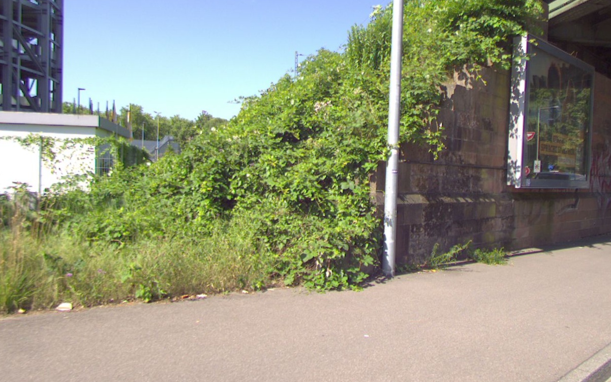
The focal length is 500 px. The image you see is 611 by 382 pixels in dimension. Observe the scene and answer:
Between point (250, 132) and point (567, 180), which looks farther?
point (567, 180)

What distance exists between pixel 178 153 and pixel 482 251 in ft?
17.3

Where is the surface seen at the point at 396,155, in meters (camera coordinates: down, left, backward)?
(-0.49, -1.31, -7.25)

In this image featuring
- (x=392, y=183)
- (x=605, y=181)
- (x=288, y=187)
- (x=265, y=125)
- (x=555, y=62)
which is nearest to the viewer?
(x=392, y=183)

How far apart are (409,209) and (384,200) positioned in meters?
0.61

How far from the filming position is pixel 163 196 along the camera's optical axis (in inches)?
314

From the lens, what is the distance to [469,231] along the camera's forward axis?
8.53m

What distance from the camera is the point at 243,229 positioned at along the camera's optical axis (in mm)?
6471

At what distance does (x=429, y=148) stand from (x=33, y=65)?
40233mm

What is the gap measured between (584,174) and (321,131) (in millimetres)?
6896

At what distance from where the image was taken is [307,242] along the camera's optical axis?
6.19m

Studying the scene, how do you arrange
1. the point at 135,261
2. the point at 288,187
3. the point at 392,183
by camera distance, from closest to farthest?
the point at 135,261 → the point at 392,183 → the point at 288,187

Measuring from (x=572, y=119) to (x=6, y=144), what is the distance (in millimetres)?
12657

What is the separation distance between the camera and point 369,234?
6441 millimetres

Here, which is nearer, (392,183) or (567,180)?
(392,183)

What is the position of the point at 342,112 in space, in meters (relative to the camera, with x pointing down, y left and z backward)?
(-1.26, -0.62, -8.35)

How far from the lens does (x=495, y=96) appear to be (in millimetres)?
9185

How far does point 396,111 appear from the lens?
7.66 m

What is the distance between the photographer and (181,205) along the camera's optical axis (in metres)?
7.49

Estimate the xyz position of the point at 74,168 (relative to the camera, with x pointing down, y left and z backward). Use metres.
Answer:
(-0.50, 5.35, -11.73)

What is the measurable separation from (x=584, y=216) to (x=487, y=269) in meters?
6.51

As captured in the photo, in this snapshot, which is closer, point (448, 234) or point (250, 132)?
point (448, 234)

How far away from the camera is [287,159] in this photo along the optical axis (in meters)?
8.02
